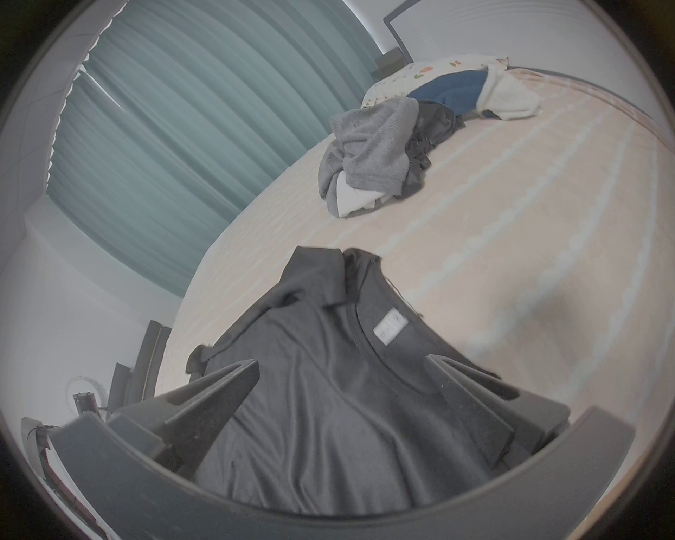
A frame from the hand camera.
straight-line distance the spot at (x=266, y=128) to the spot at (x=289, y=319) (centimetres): 143.2
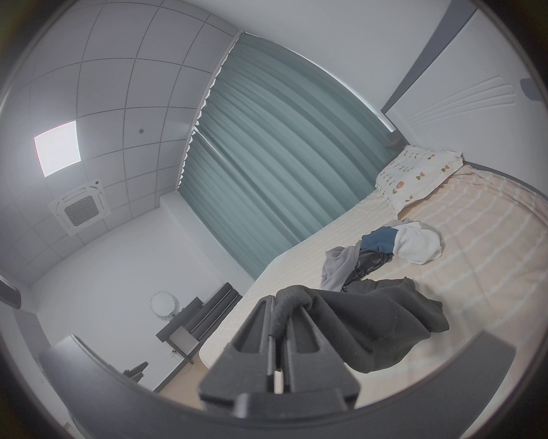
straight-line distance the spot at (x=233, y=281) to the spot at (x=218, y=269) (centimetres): 39.3
